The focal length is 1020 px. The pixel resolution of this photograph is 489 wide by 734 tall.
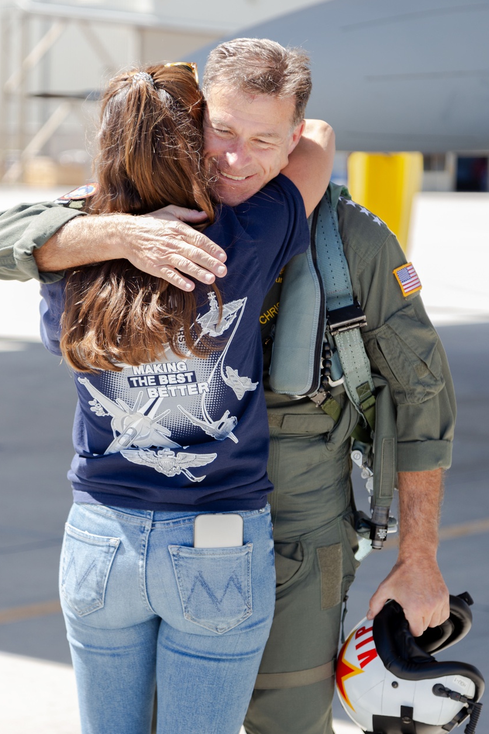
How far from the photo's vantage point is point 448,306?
14063 millimetres

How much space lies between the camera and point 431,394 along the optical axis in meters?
2.30

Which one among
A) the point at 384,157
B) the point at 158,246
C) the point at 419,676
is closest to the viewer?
the point at 158,246

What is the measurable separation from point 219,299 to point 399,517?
0.76 m

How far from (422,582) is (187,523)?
0.60 m

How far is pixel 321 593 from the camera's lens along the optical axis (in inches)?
89.3

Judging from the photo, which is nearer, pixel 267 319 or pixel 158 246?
pixel 158 246

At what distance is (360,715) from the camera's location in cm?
224

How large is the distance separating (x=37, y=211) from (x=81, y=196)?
11 centimetres

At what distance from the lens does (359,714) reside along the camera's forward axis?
2238 millimetres

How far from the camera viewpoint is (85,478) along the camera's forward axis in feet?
6.57

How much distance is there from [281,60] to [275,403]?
75cm

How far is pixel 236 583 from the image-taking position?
1912 millimetres

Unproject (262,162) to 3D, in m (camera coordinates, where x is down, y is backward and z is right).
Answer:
(-0.41, -2.05, 0.04)

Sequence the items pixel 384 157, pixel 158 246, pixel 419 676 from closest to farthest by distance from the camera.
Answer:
pixel 158 246 < pixel 419 676 < pixel 384 157

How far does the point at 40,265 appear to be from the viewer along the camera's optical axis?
6.63 ft

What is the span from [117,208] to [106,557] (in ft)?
2.17

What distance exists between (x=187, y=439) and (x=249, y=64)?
74 centimetres

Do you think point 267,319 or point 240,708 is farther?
point 267,319

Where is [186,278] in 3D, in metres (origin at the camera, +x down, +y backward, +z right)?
(-0.16, -1.82, -0.10)

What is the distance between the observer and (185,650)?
75.2 inches

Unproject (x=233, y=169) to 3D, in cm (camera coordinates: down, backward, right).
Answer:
(-39, -202, -2)
